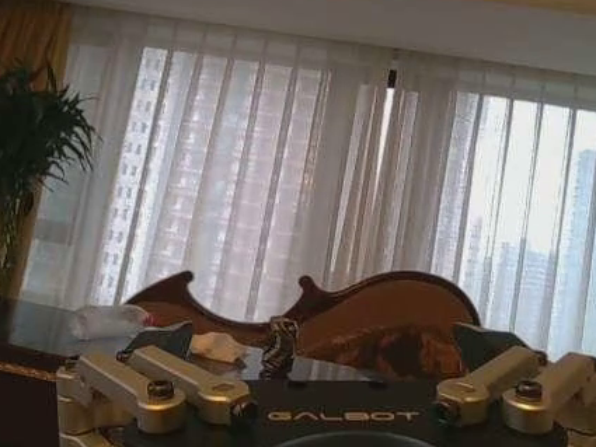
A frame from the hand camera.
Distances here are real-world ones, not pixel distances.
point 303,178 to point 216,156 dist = 0.53 m
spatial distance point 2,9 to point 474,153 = 2.94 m
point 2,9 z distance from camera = 3.25 m
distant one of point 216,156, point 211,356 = point 216,156
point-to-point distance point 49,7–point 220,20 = 1.09 m
